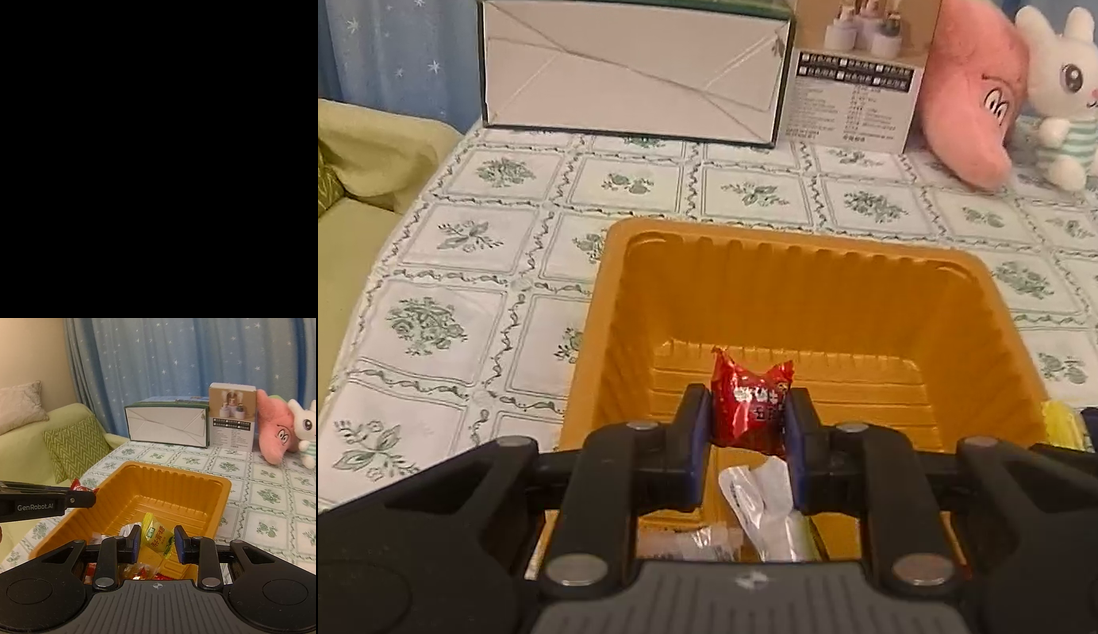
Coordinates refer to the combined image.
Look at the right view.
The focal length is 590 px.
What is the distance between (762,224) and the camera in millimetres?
436

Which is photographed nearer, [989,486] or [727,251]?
[989,486]

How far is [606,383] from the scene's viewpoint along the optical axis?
0.244 meters

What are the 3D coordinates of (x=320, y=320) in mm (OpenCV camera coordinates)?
(-586, 20, 758)

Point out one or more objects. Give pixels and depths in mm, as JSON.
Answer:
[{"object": "small product box", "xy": [859, 45], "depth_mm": 481}, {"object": "orange plastic tray", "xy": [806, 263], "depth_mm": 320}, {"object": "red wrapped candy", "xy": [747, 402], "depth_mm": 145}, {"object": "pink plush", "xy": [974, 89], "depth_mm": 508}, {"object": "white rabbit plush", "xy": [1069, 97], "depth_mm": 480}]

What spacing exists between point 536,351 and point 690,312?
9.1cm

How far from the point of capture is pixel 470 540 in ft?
0.222

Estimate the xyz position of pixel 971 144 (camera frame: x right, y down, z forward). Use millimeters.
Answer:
(245, -157, 496)

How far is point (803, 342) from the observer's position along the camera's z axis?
0.343 metres

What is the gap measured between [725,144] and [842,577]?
19.60 inches

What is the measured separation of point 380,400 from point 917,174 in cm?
48.0

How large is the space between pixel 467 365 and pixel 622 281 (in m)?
0.106

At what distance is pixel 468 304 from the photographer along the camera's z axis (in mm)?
344

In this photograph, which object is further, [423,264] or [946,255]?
[423,264]

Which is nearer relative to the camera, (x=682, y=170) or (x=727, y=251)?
(x=727, y=251)

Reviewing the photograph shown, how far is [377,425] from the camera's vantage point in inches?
10.76

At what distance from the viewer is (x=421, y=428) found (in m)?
0.277

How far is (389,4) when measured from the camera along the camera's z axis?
2.883 ft
